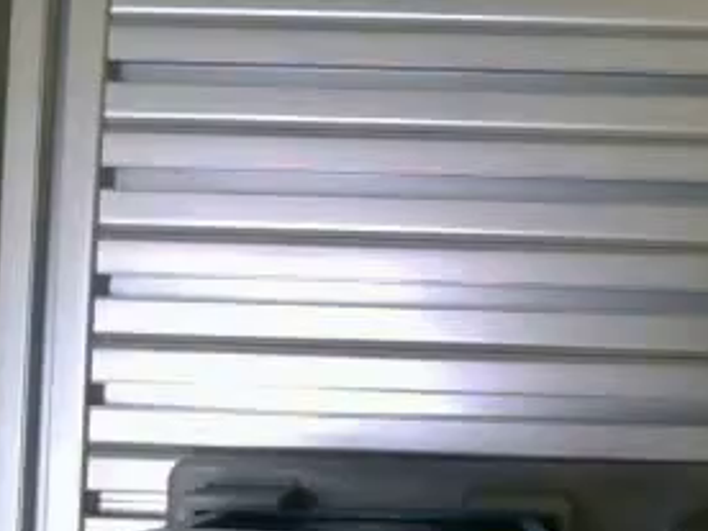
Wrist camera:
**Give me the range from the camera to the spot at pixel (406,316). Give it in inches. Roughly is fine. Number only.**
15

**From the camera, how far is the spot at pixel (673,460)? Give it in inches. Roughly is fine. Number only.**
14

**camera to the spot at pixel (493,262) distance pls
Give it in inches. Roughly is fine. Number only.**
15

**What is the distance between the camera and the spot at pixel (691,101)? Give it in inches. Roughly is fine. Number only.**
15

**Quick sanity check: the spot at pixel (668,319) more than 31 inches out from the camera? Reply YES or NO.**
NO

